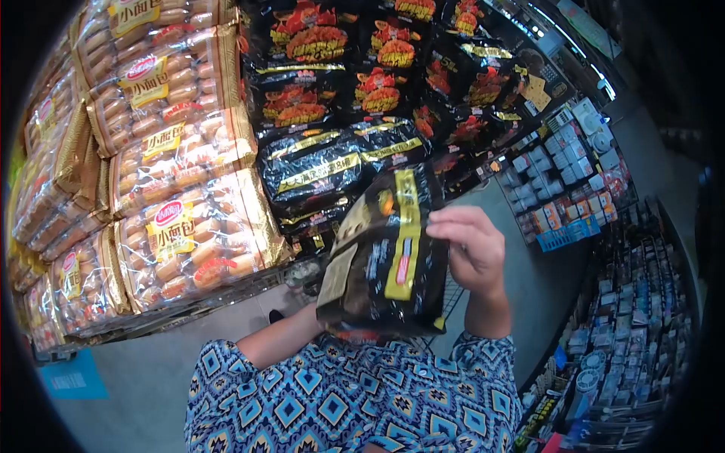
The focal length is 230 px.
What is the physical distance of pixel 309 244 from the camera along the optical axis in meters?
0.658

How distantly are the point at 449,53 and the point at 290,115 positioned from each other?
0.384m

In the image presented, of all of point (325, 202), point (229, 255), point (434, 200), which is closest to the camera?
point (434, 200)

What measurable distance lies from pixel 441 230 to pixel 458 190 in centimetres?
81.8

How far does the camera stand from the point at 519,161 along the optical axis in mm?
2078

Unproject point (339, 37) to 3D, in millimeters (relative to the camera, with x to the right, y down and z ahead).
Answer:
(-37, -343, 319)

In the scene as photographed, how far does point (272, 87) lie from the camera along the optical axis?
0.345 meters

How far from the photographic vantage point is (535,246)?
7.160ft

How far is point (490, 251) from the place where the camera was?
20.9 centimetres

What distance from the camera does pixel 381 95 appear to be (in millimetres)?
510

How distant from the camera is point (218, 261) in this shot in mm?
346

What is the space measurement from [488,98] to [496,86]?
0.148 feet

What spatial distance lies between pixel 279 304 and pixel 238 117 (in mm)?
1220

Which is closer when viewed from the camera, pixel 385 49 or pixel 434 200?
pixel 434 200

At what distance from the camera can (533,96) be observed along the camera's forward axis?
52.9 centimetres

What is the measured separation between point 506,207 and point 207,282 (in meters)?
2.876

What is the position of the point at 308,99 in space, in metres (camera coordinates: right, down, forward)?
(-0.104, -0.257, 0.414)

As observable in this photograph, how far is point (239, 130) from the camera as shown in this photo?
0.375 metres

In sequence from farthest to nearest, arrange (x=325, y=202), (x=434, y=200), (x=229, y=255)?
(x=325, y=202), (x=229, y=255), (x=434, y=200)

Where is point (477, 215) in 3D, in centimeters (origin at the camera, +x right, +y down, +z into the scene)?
(12.0, -1.1, 21.7)

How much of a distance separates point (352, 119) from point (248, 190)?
29.5 cm

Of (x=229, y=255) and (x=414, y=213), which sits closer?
(x=414, y=213)
